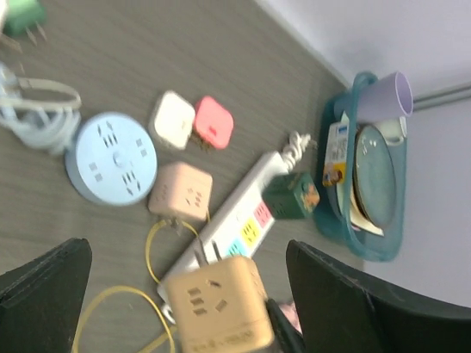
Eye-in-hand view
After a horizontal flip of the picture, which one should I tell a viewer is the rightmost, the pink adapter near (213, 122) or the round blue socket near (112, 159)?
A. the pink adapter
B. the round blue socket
B. the round blue socket
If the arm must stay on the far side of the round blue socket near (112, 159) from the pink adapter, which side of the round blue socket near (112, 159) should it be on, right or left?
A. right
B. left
B. left
